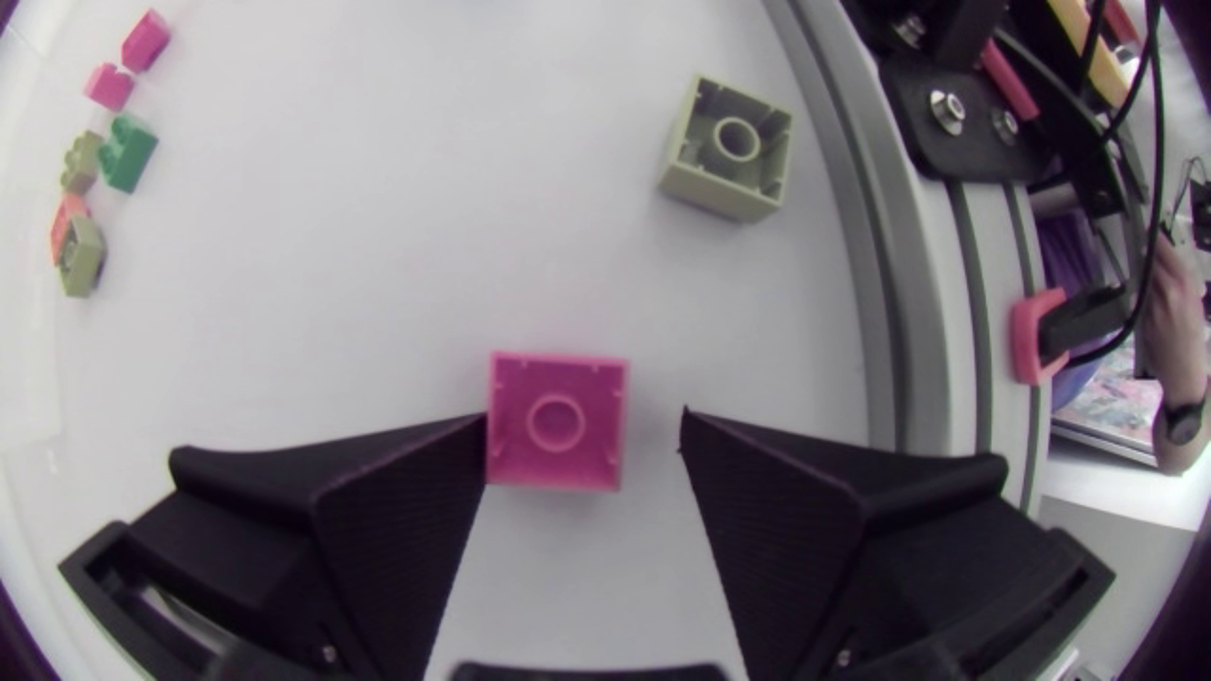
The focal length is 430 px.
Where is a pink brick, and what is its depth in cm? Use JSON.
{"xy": [557, 405], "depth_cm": 10.1}
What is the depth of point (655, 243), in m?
0.123
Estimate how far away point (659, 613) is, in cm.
11.4
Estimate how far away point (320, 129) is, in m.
0.120
